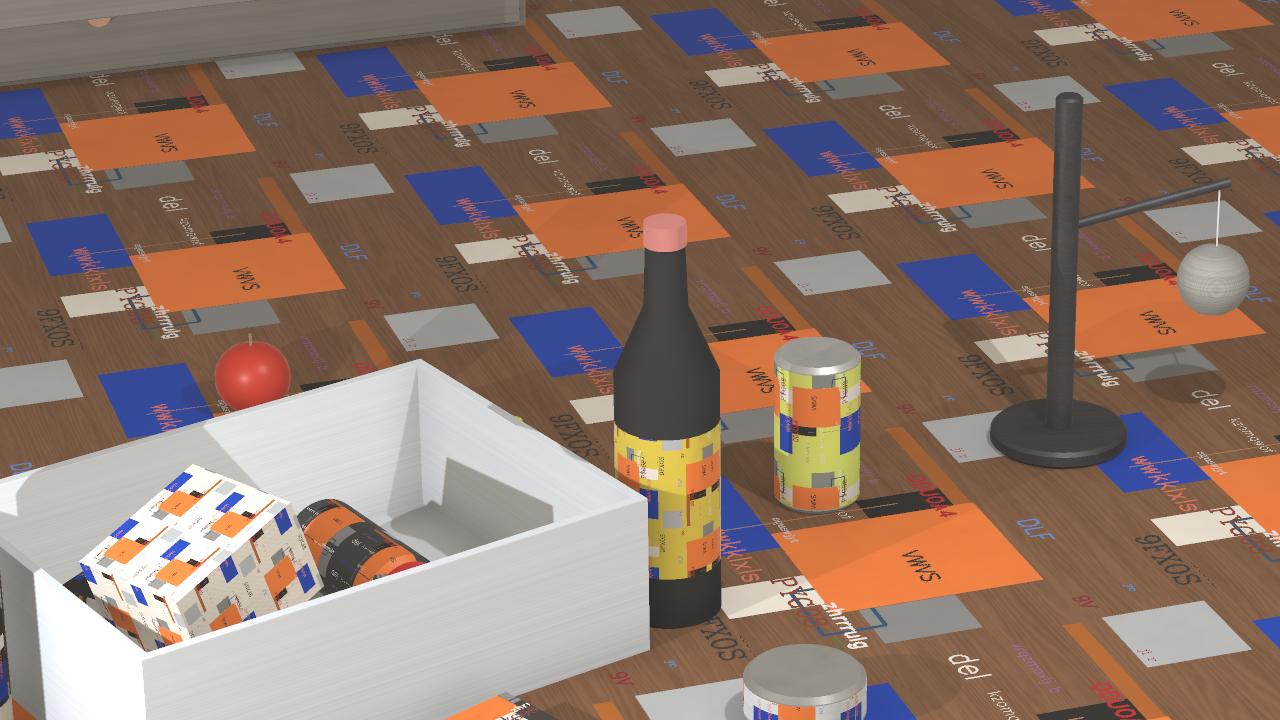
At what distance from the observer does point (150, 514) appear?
265.8 centimetres

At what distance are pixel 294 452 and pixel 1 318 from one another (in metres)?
0.531

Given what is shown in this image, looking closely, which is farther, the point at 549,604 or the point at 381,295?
the point at 381,295

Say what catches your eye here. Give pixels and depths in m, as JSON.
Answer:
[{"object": "bottle", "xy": [672, 434], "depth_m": 2.760}, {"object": "box", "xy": [200, 561], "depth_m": 2.602}]

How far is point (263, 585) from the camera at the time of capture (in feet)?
8.629

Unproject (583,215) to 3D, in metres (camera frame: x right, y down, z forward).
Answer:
(-0.051, -0.131, 3.552)

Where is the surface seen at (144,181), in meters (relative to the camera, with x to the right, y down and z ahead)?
(-0.461, -0.166, 3.644)

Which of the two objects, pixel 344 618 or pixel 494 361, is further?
pixel 494 361

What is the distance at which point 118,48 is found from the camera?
3.896 metres

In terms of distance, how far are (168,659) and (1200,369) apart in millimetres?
1038

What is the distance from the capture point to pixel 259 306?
11.061 ft

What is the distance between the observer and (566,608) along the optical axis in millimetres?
2735

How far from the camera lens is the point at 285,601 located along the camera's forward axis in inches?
104.31

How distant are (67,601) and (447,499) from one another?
0.432 metres

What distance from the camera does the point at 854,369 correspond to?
2.952 meters

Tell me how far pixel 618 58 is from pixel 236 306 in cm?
70.0

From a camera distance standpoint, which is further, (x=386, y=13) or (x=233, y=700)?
(x=386, y=13)

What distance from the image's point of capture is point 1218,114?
376.7 centimetres
